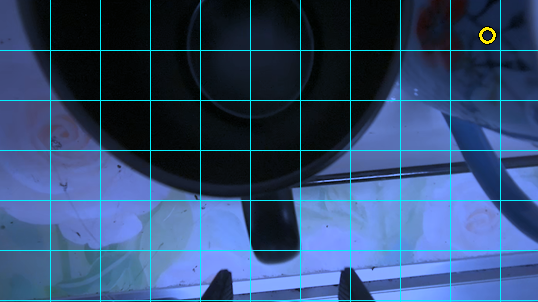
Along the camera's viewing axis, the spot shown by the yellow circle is 2.4 inches out.
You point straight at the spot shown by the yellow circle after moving 1.9 inches to the right and 3.2 inches up.
